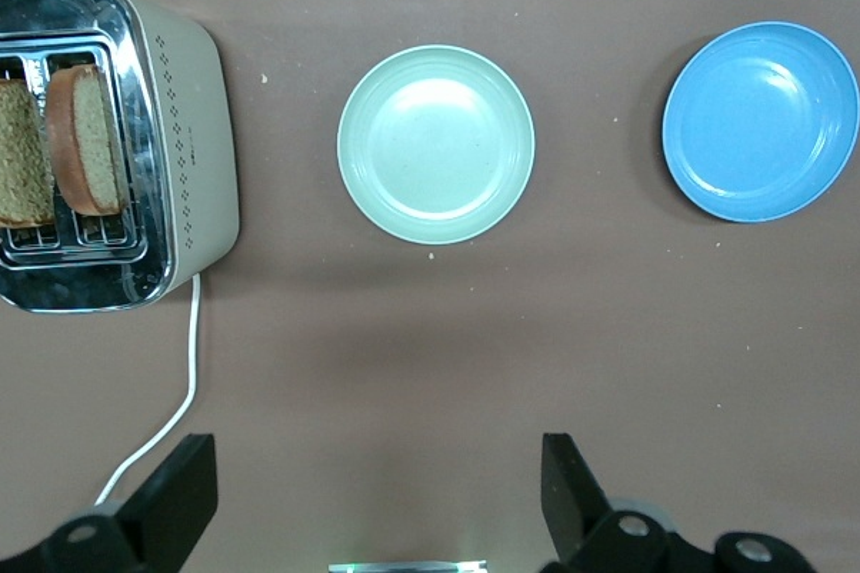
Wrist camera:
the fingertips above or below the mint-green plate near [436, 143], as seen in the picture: below
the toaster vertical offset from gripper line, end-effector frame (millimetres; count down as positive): -122
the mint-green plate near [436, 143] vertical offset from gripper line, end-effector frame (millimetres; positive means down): -121
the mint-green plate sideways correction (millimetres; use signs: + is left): -31
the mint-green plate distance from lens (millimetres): 574
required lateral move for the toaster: left
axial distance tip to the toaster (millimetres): 295
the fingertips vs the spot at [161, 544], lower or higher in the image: higher
